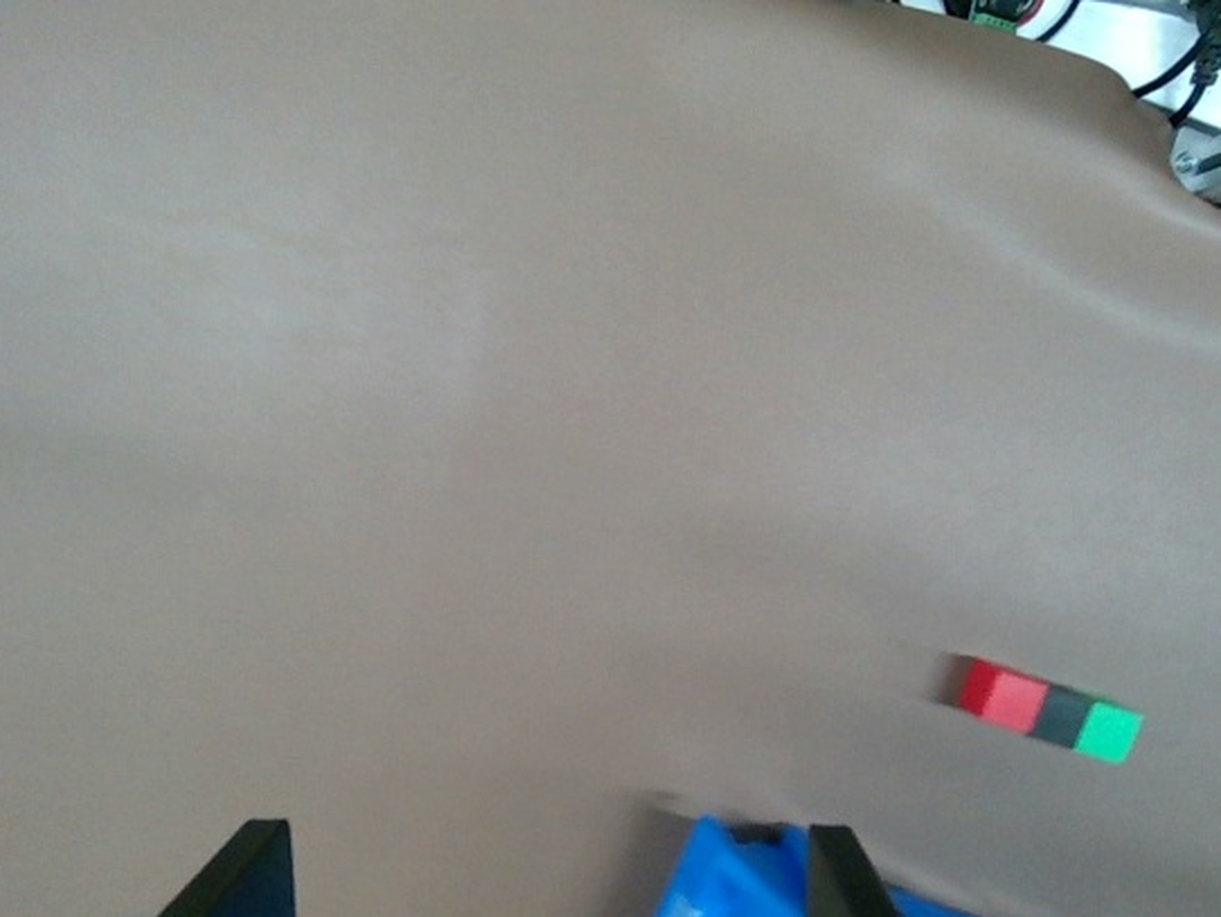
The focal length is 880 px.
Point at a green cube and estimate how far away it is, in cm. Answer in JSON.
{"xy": [1111, 726], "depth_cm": 54.8}
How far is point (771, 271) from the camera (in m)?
0.530
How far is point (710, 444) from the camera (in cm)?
54.0
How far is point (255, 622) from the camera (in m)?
0.545
